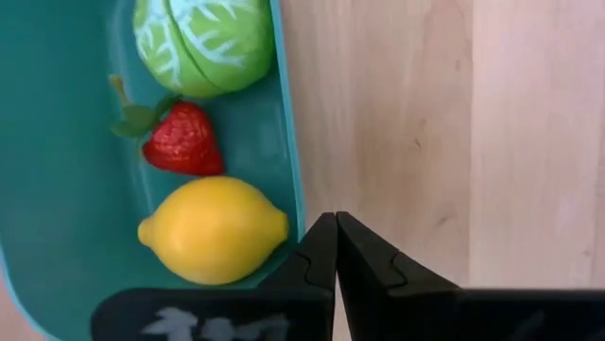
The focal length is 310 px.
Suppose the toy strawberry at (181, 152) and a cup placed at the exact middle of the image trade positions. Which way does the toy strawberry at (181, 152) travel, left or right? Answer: Right
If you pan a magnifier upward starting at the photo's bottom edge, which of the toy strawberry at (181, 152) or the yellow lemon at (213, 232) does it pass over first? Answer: The yellow lemon
